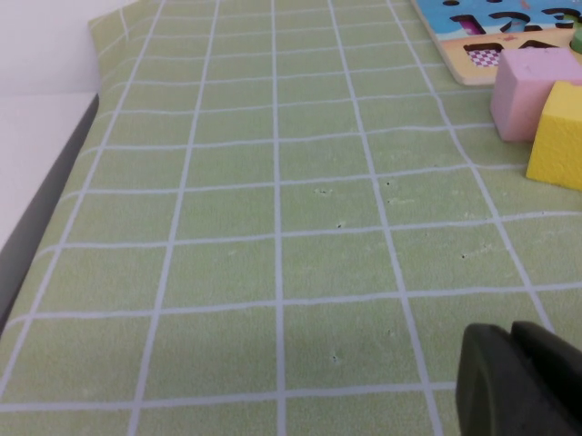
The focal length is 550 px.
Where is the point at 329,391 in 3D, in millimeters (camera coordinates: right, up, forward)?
(12, -57, 186)

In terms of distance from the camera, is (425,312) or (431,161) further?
(431,161)

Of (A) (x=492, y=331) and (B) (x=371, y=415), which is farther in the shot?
(B) (x=371, y=415)

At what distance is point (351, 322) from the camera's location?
0.209m

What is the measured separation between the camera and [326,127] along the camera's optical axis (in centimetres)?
32.1

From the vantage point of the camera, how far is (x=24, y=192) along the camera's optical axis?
0.422 metres

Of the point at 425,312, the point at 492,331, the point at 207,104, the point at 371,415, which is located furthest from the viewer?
the point at 207,104

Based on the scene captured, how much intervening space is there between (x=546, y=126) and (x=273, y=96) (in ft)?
0.551

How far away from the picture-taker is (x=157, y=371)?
0.195 metres

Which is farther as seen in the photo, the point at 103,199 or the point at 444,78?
the point at 444,78

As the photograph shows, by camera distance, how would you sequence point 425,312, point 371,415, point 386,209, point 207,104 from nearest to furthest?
point 371,415
point 425,312
point 386,209
point 207,104

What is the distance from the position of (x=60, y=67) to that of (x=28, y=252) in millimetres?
252

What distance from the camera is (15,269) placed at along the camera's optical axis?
0.382 metres

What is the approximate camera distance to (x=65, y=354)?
0.202 meters

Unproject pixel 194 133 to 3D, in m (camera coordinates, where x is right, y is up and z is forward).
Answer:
(-0.058, 0.053, 0.324)

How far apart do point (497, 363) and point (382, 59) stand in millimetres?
326

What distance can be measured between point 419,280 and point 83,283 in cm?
13.8

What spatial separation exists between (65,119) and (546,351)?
1.635 ft

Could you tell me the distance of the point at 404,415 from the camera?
178mm

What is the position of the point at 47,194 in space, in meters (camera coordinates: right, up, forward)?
(-0.190, 0.022, 0.431)

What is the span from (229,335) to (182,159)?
0.128 m

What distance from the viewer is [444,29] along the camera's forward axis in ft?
1.338

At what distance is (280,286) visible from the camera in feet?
0.737
